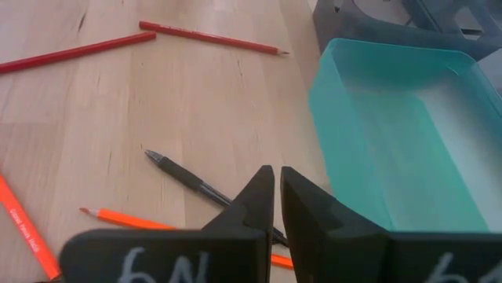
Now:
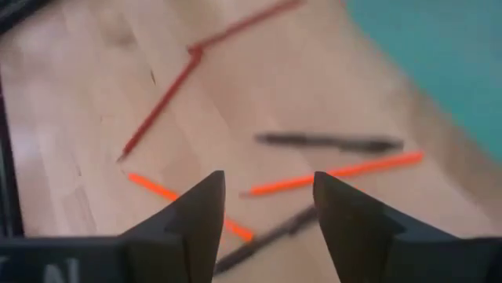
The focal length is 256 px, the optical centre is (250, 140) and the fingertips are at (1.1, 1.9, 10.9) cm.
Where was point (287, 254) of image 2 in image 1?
out of view
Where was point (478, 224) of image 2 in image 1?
out of view
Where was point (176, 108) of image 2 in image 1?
[83, 69]
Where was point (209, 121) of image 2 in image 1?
[109, 104]
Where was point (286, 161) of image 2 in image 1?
[163, 198]
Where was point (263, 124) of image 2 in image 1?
[167, 141]
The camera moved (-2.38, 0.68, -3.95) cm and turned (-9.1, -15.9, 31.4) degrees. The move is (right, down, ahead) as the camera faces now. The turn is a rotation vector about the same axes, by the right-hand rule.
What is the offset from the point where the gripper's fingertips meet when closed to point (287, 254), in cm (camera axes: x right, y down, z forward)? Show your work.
In image 1: out of view, so can't triangulate
Estimated depth: about 23.2 cm
Right of the camera: about 3.4 cm
Down from the camera: about 10.5 cm
Offset = (right, down, depth) - fingertips = (3.4, 10.5, 23.2) - (1.1, 1.9, 10.9) = (2.3, 8.6, 12.3) cm
Would closing now pinch that exact spot? no
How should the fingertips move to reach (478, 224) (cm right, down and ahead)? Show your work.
In image 1: out of view, so can't triangulate
Estimated depth: about 20.5 cm
Right of the camera: about 18.5 cm
Down from the camera: about 6.9 cm
Offset = (right, down, depth) - fingertips = (18.5, 6.9, 20.5) - (1.1, 1.9, 10.9) = (17.4, 5.0, 9.6) cm
Would closing now pinch that exact spot? no
